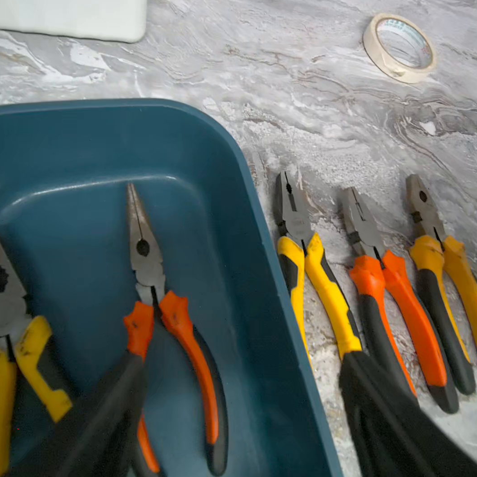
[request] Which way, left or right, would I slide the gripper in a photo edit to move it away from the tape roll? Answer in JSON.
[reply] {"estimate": "left"}
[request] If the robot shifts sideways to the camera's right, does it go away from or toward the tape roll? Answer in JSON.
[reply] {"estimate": "toward"}
